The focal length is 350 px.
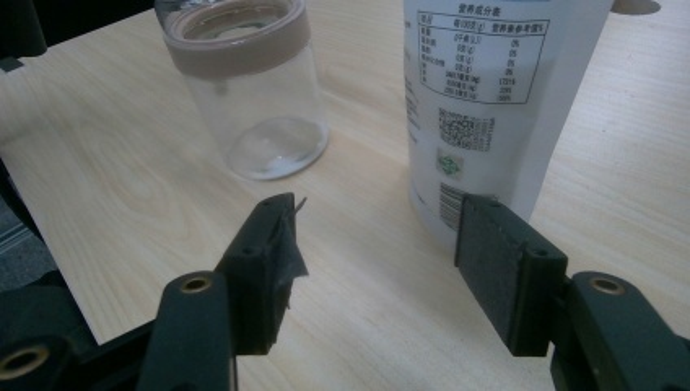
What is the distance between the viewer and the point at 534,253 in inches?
2.79

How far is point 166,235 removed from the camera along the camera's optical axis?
21.9cm

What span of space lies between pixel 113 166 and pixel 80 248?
0.251ft

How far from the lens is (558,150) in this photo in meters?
0.229

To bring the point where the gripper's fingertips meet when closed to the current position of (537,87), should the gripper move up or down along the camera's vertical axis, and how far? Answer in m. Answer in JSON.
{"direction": "up", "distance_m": 0.044}

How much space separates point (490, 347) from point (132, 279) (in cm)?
19.2

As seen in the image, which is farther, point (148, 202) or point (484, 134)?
point (148, 202)

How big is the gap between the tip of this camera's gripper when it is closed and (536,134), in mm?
70

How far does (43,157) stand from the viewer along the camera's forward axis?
29.1 centimetres

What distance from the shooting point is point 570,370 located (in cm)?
6.5

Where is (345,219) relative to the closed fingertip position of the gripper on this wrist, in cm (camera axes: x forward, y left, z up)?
(9.8, 0.8, -0.5)

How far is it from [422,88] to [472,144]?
0.029m

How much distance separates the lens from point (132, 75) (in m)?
0.370

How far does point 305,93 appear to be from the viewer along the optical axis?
213mm

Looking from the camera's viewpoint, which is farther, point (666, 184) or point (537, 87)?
point (666, 184)

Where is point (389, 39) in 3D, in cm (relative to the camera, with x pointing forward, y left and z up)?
(34.7, -4.5, 15.5)

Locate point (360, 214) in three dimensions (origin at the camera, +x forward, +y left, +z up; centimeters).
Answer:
(21.3, -1.0, -1.0)

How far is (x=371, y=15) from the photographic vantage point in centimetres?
39.1

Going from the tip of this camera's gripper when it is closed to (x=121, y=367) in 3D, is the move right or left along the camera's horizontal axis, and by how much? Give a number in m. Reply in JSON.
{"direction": "left", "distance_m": 0.048}

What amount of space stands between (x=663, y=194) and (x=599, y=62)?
0.141m

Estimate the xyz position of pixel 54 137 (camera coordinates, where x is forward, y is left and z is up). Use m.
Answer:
(0.309, 0.255, 0.052)

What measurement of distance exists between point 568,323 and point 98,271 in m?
0.235

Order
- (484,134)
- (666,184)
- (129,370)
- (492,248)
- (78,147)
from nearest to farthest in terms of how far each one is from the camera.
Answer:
(129,370)
(492,248)
(484,134)
(666,184)
(78,147)

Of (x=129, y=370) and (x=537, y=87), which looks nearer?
(x=129, y=370)

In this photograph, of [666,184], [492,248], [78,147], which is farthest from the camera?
[78,147]

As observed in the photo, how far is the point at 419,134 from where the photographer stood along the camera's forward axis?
15.9cm

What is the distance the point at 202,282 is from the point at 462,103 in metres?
0.104
